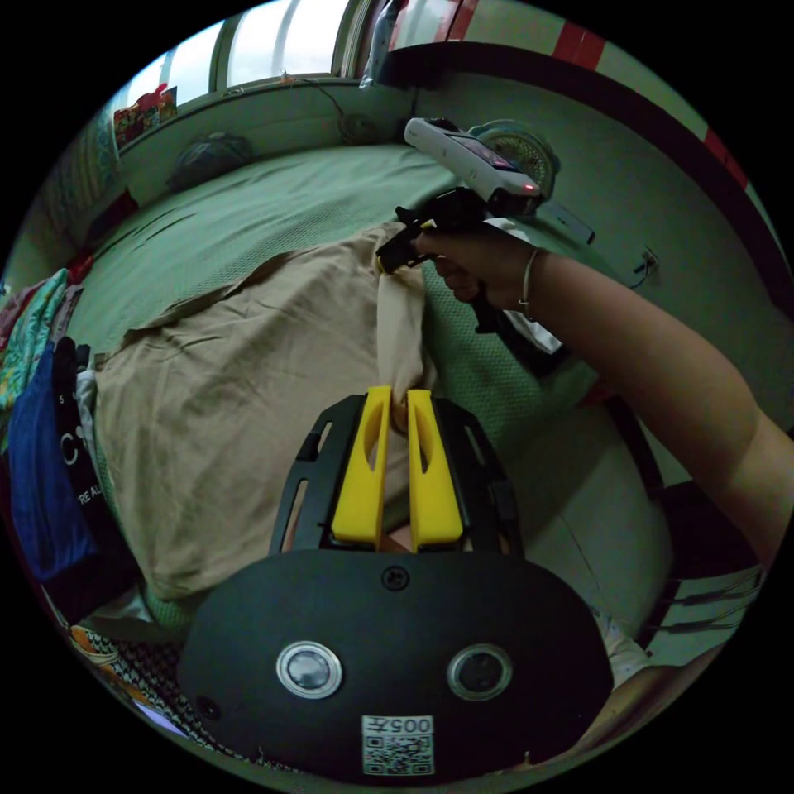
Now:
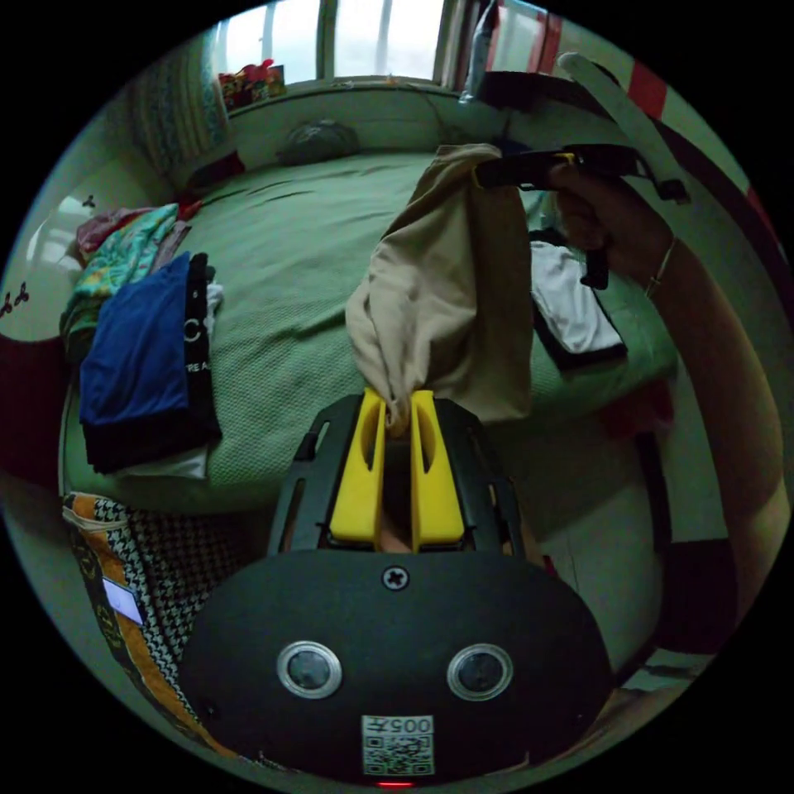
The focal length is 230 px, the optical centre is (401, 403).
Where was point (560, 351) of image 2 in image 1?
[532, 350]
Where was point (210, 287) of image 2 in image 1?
[81, 377]
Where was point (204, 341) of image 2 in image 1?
[85, 458]
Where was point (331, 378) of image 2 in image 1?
[222, 485]
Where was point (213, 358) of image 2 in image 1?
[103, 472]
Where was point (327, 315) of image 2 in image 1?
[198, 387]
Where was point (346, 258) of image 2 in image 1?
[222, 289]
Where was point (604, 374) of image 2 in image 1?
[582, 364]
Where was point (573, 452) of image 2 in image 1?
[547, 436]
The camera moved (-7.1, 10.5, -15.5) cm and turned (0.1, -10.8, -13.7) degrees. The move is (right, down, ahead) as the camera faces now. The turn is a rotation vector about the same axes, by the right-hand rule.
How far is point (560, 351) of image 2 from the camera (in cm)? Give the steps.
Same point in image 1: (532, 350)
Lens distortion: too large to triangulate
Depth by eye ≈ 47.7 cm
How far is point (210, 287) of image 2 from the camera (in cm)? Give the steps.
Same point in image 1: (81, 377)
Lens distortion: too large to triangulate
Depth by eye ≈ 44.4 cm
